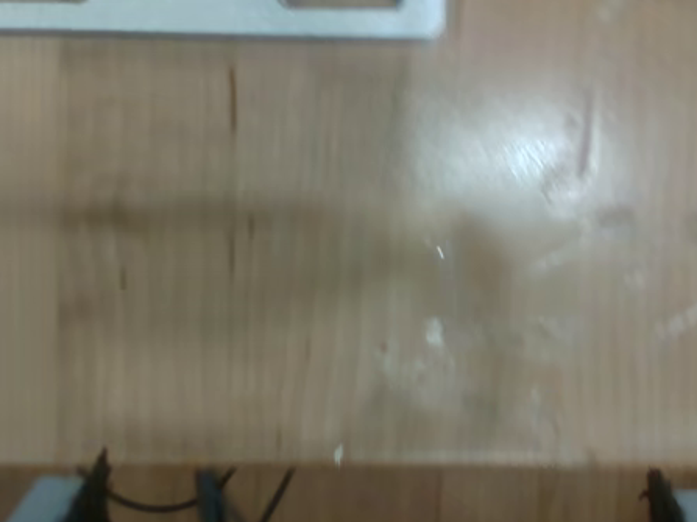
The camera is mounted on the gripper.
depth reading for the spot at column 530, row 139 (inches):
9.6
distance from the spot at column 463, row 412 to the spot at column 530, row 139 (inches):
2.9
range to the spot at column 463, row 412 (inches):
9.7
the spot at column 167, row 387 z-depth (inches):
9.5
